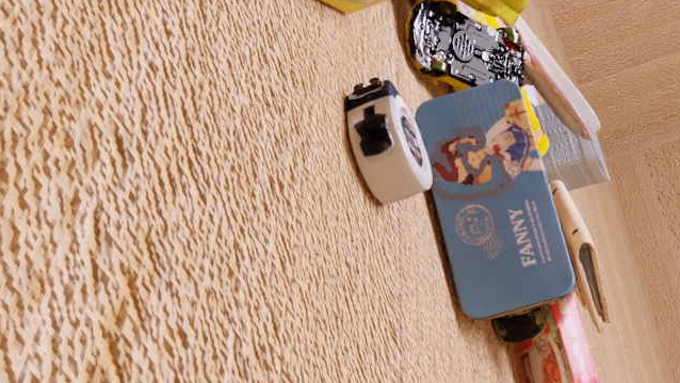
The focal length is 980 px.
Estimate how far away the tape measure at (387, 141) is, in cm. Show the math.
Endpoints: (360, 83), (406, 199)
True size ≈ 7.7 cm
Size in pixels = sqrt((406 - 360)^2 + (199 - 83)^2) = 125 px
Distance = focal length * true size / size in pixels = 980 * 7.7 / 125 = 60.4 cm
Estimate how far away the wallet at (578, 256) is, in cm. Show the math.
Endpoints: (562, 181), (602, 331)
True size ≈ 12.4 cm
Size in pixels = sqrt((602 - 562)^2 + (331 - 181)^2) = 155 px
Distance = focal length * true size / size in pixels = 980 * 12.4 / 155 = 78.4 cm
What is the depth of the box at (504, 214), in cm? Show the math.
Endpoints: (464, 89), (523, 311)
True size ≈ 17.2 cm
Size in pixels = sqrt((523 - 464)^2 + (311 - 89)^2) = 230 px
Distance = focal length * true size / size in pixels = 980 * 17.2 / 230 = 73.3 cm
